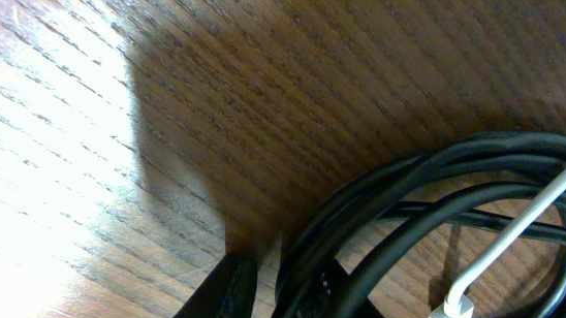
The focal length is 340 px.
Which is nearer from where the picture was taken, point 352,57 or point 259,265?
point 352,57

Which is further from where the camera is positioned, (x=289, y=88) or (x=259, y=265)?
(x=259, y=265)

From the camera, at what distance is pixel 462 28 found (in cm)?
6.8

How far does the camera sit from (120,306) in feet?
0.33

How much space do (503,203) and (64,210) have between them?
115 mm

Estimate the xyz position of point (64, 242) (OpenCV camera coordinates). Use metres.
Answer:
(-0.056, 0.021, 0.085)

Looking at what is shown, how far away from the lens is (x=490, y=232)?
0.324 ft

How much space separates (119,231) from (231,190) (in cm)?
3.1

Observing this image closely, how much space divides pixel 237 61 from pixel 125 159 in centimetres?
3.4

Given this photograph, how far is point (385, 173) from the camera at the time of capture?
81 millimetres

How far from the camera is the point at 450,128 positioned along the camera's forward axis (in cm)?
8.1

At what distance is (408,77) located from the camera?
0.07 metres

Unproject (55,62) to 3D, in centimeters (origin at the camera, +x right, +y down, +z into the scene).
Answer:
(-4.4, -1.9, 6.3)

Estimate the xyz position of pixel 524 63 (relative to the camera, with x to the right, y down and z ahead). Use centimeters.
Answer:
(5.3, -2.1, 7.4)

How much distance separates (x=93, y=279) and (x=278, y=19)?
0.09 m

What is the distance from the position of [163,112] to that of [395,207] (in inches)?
2.39

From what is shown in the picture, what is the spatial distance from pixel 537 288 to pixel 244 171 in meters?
0.11

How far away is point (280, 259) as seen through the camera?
0.10 m

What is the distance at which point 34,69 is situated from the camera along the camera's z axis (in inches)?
2.49

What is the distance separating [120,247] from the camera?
88 mm
